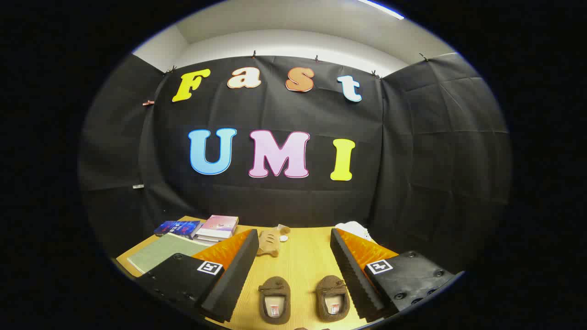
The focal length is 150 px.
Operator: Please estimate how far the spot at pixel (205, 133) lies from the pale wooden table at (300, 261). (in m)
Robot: About 0.94 meters
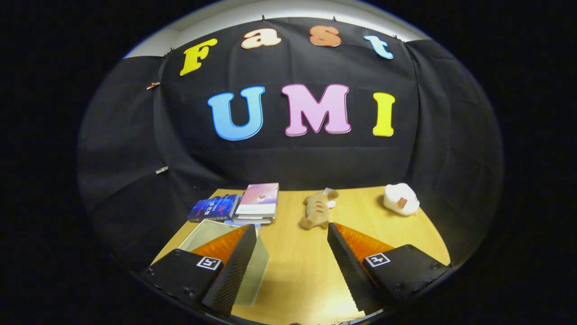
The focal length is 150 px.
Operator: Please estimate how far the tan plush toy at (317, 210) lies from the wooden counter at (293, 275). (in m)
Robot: About 0.30 meters
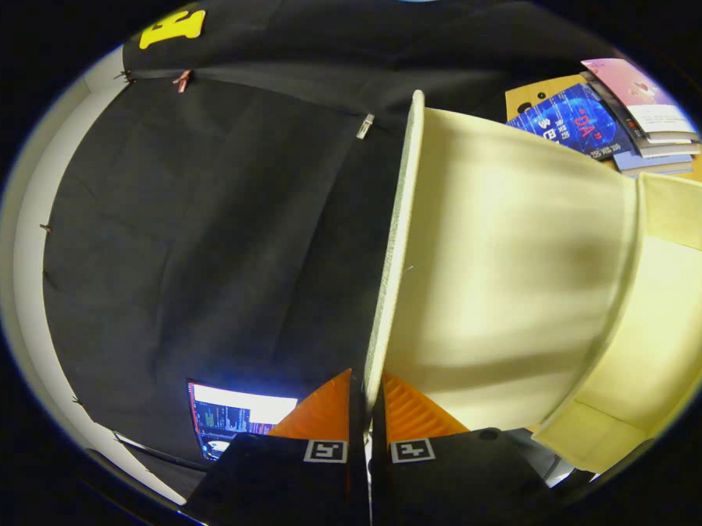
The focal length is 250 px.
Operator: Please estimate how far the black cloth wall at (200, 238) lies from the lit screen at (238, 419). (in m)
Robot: About 0.62 meters
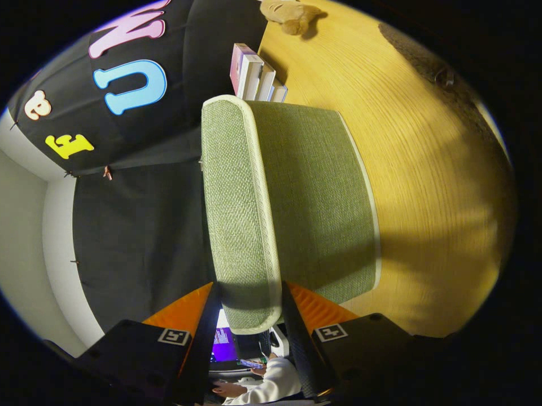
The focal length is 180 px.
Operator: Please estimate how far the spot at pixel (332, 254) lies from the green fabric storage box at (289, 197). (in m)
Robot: About 0.08 meters
